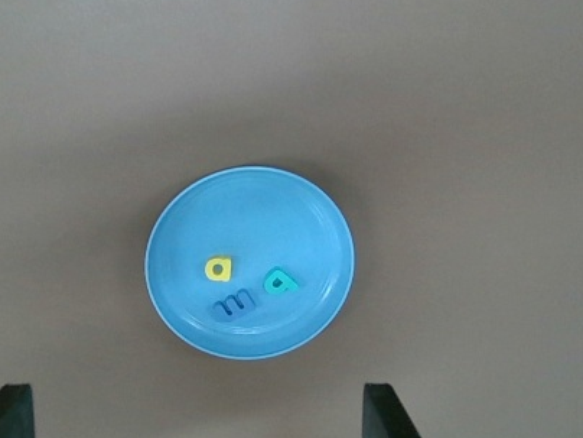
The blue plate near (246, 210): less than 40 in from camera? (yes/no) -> yes
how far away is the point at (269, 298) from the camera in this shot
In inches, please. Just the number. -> 22.1
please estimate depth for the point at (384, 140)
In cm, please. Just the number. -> 53.5
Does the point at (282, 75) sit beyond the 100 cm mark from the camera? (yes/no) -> no
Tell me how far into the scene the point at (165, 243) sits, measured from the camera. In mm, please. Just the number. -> 521
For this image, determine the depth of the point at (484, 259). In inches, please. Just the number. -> 23.4
